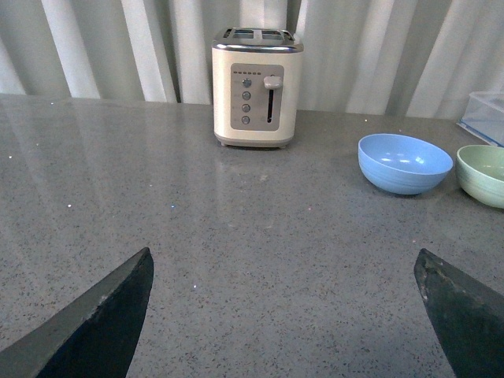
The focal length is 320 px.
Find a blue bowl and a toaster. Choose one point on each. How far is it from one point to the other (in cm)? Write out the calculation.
Blue bowl: pixel (405, 163), depth ≈ 51.9 cm
Toaster: pixel (257, 87), depth ≈ 50.9 cm
Difference in the image plane ≈ 27.4 cm
Depth difference = 51.9 − 50.9 = 1.0 cm
Total distance = √(difference in the image plane² + depth difference²) = √(27.4² + 1.0²) = 27.4 cm
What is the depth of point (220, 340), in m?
0.26
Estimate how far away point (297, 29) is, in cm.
67.9
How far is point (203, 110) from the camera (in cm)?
77.9
